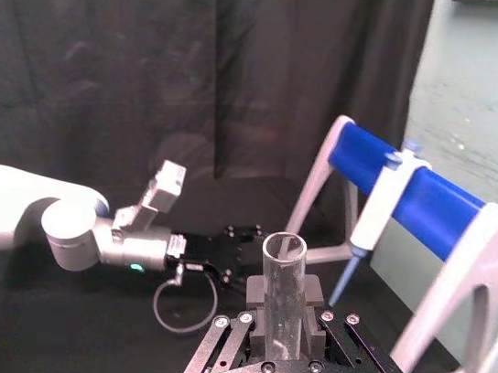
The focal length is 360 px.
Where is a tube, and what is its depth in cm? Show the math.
Location: (284, 248)
Edge pixels: (265, 296), (304, 296)
Span in pixels = 304 − 265 = 39 px
Actual span ≈ 1.5 cm
Distance from the camera = focal length × actual span / span in pixels = 360 × 1.5 / 39 = 13.8 cm
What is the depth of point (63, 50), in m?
0.70
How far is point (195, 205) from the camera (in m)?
0.81
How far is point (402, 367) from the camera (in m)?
0.38
